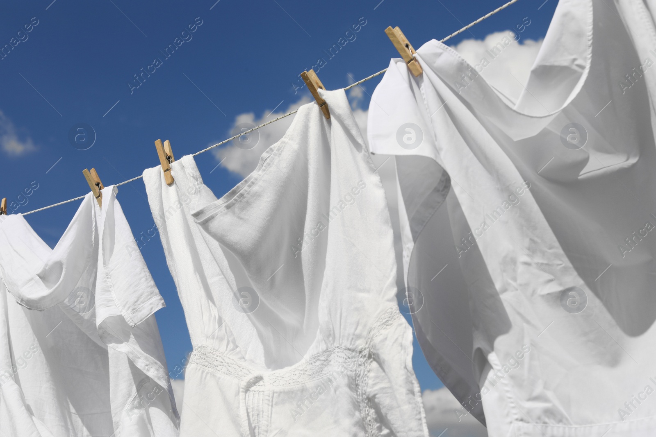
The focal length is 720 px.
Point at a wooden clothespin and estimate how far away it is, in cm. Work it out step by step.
Location: (404, 49)
Endpoints: (390, 26), (420, 74)
Apparent span = sqrt((420 - 390)^2 + (74 - 26)^2) = 57 px
True span ≈ 6.8 cm
Distance = focal length * true span / apparent span = 720 * 6.8 / 57 = 85.9 cm
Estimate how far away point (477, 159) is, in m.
0.83
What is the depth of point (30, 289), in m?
1.16
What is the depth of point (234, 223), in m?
0.93
